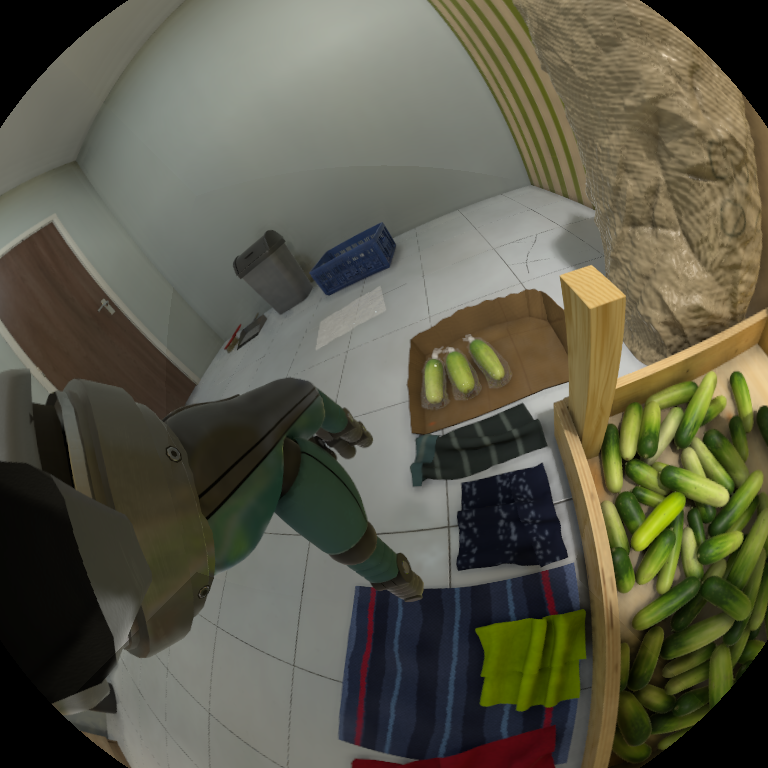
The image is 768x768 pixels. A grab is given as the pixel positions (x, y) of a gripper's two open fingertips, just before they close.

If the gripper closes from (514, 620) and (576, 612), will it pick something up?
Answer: No

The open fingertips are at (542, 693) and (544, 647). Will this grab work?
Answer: No

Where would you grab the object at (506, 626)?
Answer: [[515, 676], [571, 664]]

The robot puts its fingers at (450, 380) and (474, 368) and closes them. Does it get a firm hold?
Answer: Yes

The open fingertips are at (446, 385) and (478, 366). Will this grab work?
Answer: Yes

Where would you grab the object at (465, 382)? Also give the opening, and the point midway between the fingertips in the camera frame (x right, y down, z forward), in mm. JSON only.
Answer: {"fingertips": [[450, 381], [475, 370]], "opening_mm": 60, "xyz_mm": [167, -17, 572]}

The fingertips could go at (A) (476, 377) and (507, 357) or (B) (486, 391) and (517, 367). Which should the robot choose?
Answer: A

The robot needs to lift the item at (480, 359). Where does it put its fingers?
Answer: [[478, 371], [501, 356]]

